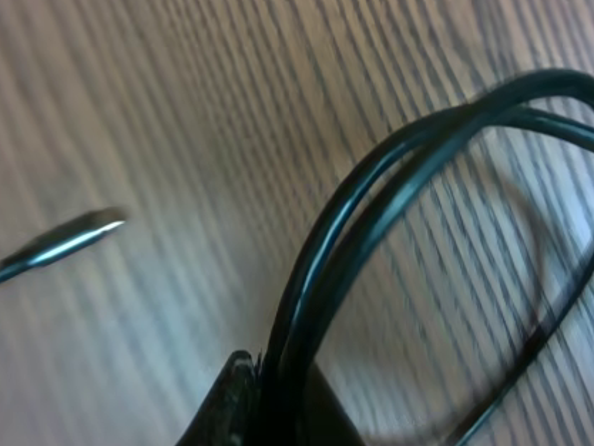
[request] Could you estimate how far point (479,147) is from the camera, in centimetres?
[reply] 15.3
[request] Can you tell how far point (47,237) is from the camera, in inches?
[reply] 6.1
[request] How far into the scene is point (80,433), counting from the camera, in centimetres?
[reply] 16.0
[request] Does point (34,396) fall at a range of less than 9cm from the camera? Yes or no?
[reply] no
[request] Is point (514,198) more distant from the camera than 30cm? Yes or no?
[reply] no
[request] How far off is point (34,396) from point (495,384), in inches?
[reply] 6.2
